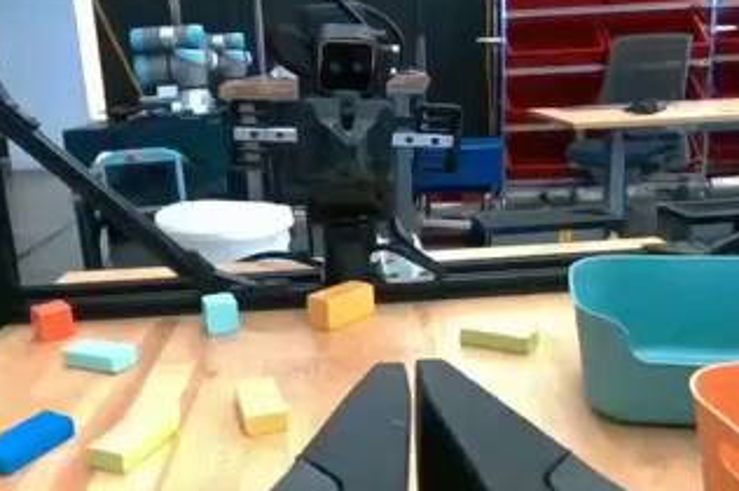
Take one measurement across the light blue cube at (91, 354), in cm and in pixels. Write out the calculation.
Actual span ~ 6.6 cm
Endpoints: (63, 352), (136, 359)
Span in pixels = sqrt((136 - 63)**2 + (359 - 352)**2) = 73 px
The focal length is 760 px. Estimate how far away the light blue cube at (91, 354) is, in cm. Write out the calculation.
Distance from the camera = focal length * actual span / span in pixels = 760 * 6.6 / 73 = 68.7 cm
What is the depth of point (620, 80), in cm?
382.8
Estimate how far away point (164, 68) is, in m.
2.838
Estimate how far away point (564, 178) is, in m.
3.882
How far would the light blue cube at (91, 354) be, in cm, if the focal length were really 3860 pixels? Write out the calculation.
Distance from the camera = focal length * actual span / span in pixels = 3860 * 6.6 / 73 = 349.0 cm
